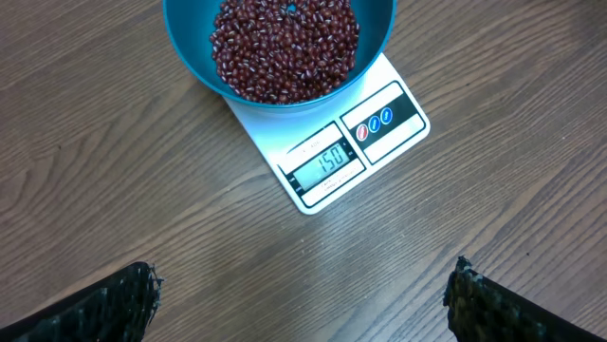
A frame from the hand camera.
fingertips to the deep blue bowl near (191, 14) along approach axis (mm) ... 205
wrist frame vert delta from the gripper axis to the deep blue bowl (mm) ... up by 77
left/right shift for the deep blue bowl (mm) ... left by 91
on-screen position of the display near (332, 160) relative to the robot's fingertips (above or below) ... above
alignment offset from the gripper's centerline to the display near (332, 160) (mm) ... right by 26, down by 45
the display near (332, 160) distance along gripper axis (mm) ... 195
